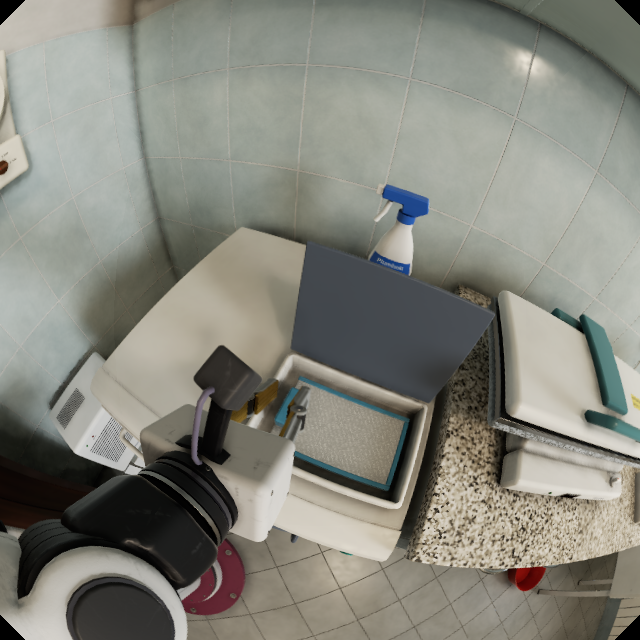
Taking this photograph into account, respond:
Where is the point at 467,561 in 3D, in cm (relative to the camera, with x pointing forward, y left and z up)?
(21.6, -21.1, -34.5)

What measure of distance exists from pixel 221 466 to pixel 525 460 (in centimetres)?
41.7

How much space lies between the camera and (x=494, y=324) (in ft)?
1.245

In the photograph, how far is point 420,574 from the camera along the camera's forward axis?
72.5cm

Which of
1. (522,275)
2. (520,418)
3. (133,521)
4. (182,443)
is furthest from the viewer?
(522,275)

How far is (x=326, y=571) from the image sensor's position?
74.6cm

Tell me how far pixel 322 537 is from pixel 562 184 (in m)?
0.744

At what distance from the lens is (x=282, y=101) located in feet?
1.403

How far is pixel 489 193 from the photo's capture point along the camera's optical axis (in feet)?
1.343

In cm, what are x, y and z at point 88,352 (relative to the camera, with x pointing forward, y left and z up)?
(71.9, 88.2, -12.4)

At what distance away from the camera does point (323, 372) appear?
1.347ft

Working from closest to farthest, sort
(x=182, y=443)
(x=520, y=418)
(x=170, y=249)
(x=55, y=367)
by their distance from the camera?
(x=182, y=443) → (x=520, y=418) → (x=55, y=367) → (x=170, y=249)

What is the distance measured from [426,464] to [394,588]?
1.003 meters

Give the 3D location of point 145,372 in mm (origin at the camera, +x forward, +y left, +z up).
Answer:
(391, 312, -94)

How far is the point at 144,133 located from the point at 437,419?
45.21 inches

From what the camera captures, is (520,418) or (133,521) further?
(520,418)

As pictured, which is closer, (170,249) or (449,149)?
(449,149)

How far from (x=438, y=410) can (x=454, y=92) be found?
1.957ft

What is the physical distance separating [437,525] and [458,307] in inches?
11.79

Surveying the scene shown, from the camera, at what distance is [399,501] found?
279 millimetres

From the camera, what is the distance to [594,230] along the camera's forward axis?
0.318m

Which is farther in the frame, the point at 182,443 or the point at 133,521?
the point at 182,443

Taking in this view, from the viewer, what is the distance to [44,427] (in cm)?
52.3
